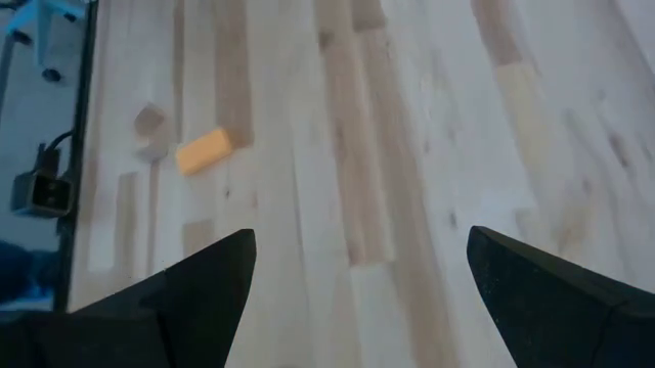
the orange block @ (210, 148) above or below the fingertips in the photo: above
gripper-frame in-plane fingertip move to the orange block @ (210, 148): left by 14.5 cm, down by 3.3 cm
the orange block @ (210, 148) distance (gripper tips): 30.0 cm
